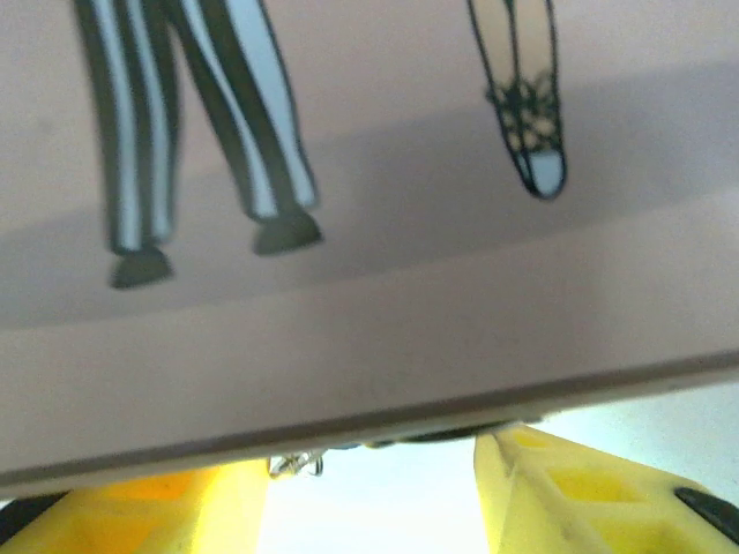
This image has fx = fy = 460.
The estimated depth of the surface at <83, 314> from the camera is 2 inches.
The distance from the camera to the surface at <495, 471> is 3 inches.
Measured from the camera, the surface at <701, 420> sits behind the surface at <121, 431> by 3 inches.
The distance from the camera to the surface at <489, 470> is 3 inches.
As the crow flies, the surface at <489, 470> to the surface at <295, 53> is 3 inches.
